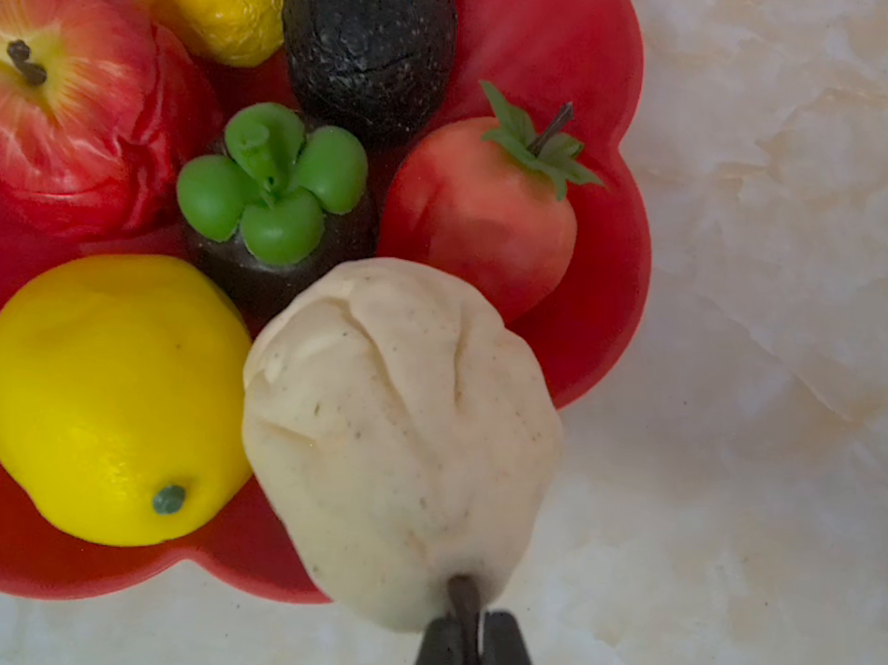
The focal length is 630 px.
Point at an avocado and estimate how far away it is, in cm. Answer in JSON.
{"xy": [373, 16], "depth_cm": 18.9}
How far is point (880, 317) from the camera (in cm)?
24.8
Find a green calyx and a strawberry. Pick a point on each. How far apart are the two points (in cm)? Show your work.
Green calyx: pixel (275, 195), depth ≈ 17.1 cm
Strawberry: pixel (483, 213), depth ≈ 17.3 cm
Offset across the image ≈ 5.6 cm
Depth offset = 17.3 − 17.1 = 0.2 cm
Distance = √(offset across the image² + depth offset²) = √(5.6² + 0.2²) = 5.6 cm
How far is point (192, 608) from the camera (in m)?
0.202
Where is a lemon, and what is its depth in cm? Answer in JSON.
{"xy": [115, 399], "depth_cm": 14.3}
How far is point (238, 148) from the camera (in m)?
0.167
